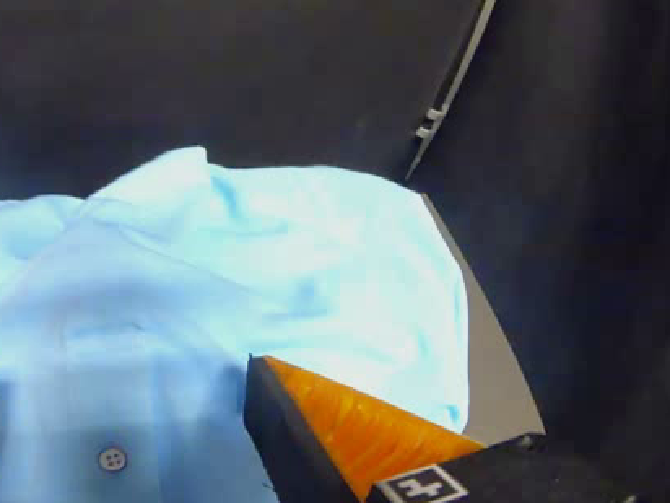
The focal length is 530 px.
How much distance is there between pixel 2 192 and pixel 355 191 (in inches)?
21.28

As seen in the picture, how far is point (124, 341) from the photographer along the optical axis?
0.575 ft

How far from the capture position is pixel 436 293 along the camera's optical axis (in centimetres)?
24.5

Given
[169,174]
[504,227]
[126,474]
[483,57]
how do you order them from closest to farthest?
[126,474] < [169,174] < [483,57] < [504,227]

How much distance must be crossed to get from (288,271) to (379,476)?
0.137 metres

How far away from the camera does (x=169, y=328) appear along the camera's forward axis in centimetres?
18.4

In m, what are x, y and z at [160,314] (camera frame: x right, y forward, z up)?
(-0.062, 0.186, -0.028)

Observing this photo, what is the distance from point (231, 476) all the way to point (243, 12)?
0.528 meters

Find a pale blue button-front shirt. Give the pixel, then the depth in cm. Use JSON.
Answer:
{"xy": [122, 306], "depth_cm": 18.3}

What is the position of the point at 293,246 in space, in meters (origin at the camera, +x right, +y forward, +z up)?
(-0.018, 0.237, 0.003)

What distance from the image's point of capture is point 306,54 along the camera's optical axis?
0.606 meters

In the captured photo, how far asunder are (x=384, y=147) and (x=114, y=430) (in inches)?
28.69

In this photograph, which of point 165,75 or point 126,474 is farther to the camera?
point 165,75

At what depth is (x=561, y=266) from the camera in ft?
2.480

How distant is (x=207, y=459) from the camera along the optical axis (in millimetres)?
163

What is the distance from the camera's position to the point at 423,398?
8.22 inches

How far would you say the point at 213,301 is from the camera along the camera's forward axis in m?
0.199

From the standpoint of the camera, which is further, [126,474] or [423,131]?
[423,131]
